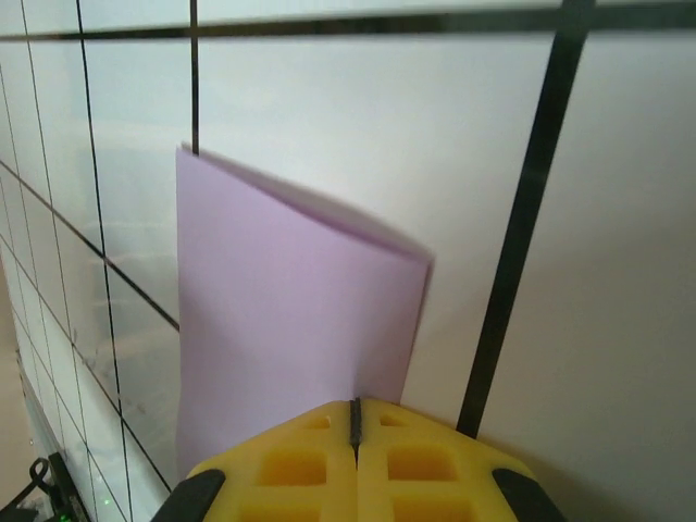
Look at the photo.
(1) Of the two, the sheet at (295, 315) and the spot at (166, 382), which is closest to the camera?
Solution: the sheet at (295, 315)
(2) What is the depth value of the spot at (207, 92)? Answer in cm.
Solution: 11.7 cm
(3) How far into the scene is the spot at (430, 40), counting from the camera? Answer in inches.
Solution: 2.7 in
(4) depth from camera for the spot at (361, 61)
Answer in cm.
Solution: 7.8 cm
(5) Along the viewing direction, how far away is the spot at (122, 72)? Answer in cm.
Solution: 15.6 cm
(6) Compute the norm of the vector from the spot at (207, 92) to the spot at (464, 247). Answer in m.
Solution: 0.086 m
